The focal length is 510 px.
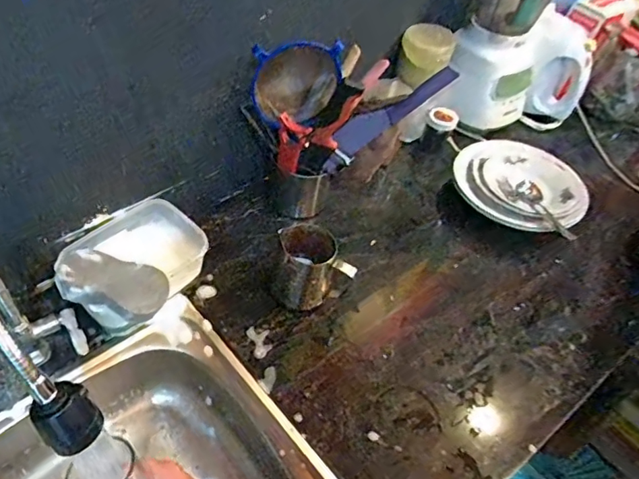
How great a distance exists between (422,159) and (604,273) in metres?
0.377

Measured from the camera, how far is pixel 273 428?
2.140 feet

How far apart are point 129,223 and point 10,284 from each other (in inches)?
7.69

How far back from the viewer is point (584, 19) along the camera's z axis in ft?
3.735

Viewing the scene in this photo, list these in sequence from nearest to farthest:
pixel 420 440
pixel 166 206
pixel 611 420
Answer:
pixel 420 440
pixel 166 206
pixel 611 420

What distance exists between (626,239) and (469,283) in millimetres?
298

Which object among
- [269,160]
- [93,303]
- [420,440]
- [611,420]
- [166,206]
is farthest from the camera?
[611,420]

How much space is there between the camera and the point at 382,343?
0.791 m

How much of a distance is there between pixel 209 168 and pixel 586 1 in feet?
2.758

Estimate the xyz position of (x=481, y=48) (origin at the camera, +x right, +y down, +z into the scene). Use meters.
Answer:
(0.291, -0.357, 1.041)

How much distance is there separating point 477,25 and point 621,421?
3.081 ft

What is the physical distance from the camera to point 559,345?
31.89 inches

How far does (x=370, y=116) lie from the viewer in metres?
0.784

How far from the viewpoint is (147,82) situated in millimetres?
739

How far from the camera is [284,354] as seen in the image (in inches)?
28.12

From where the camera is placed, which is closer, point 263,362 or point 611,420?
point 263,362

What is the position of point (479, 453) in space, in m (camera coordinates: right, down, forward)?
(0.200, 0.277, 0.694)

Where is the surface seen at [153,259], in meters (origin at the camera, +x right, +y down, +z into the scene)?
(-0.264, 0.032, 0.770)

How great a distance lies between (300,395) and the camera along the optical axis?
0.687 m

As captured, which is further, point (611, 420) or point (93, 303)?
point (611, 420)

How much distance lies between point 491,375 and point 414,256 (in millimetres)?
220

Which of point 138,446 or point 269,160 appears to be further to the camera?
point 269,160

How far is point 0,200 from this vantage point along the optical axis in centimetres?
64.9
